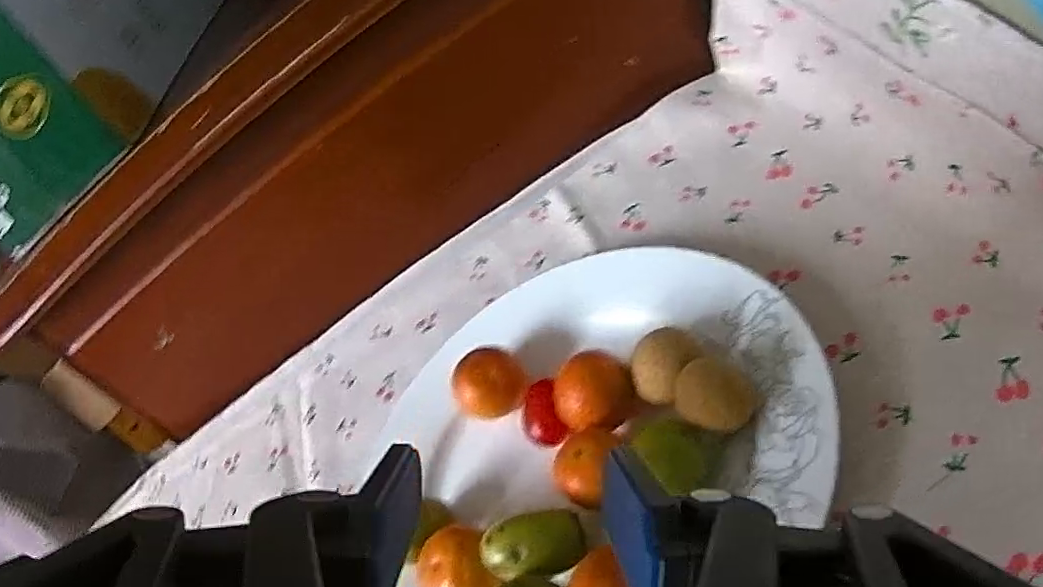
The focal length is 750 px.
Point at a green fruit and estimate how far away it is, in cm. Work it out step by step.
Position in the image: (540, 543)
Edge pixels: (480, 551), (584, 538)
Apparent size = √((584 - 480)² + (551 - 538)²) = 105 px
True size ≈ 3.6 cm
Depth = focal length · true size / apparent size = 750 · 3.6 / 105 = 25.7 cm
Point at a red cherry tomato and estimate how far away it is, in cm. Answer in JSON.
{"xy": [540, 421], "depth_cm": 28.9}
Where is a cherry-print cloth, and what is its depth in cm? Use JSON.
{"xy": [1023, 281], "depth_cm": 22.2}
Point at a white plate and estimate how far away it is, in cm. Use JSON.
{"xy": [606, 299], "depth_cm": 32.3}
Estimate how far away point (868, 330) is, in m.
0.253
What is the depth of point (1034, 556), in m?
0.167
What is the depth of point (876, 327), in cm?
25.2
